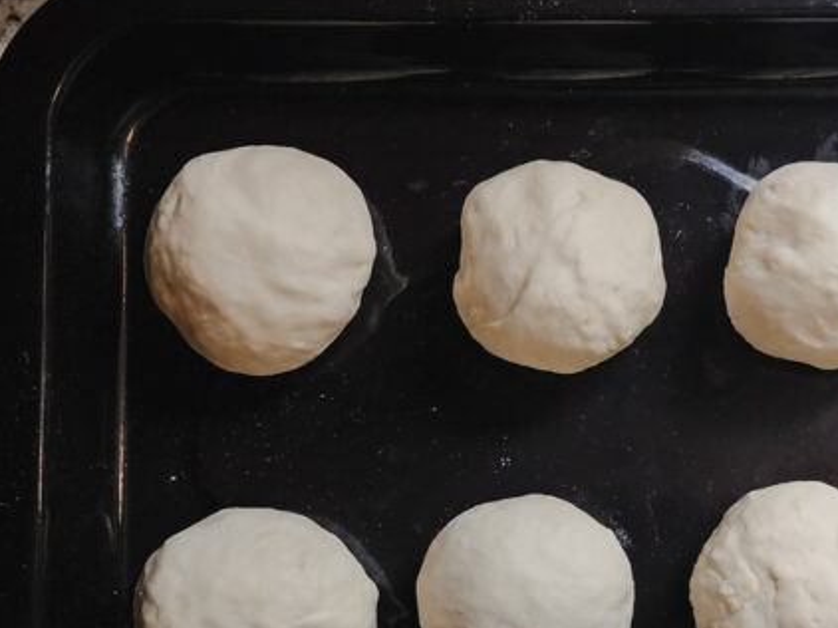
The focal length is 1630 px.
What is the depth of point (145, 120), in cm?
51.1
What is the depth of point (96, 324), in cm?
50.3
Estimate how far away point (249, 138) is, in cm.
51.1
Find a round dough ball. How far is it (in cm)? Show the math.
Location: (255, 619)
Opposite edges: (136, 619), (374, 617)
Apparent size = sqrt((374 - 136)**2 + (619 - 617)**2) = 238 px
True size ~ 7.0 cm
Depth = focal length * true size / apparent size = 1630 * 7.0 / 238 = 47.9 cm
